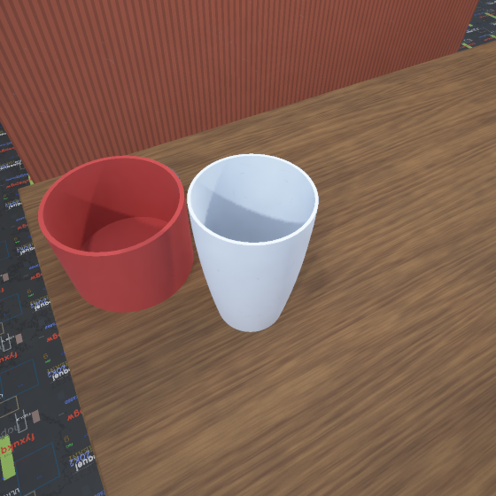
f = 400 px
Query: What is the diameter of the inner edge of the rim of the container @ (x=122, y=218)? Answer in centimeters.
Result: 10
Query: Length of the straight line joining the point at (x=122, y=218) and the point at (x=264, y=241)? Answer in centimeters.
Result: 16
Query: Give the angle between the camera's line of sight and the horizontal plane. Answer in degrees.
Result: 51
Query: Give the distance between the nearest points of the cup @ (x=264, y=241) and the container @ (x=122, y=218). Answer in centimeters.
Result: 2
